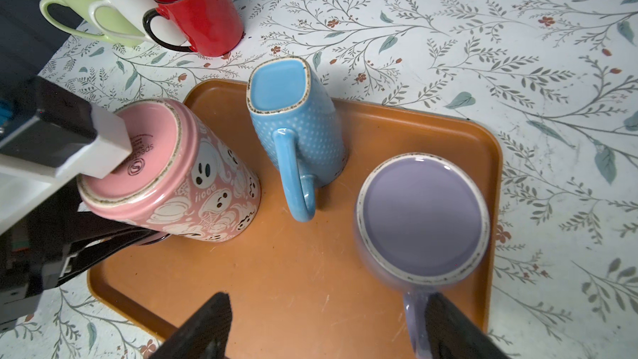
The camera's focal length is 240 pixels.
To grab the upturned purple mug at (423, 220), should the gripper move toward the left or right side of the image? right
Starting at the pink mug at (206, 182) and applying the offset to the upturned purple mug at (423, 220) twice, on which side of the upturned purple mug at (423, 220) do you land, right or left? right
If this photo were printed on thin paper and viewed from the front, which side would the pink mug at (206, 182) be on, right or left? left
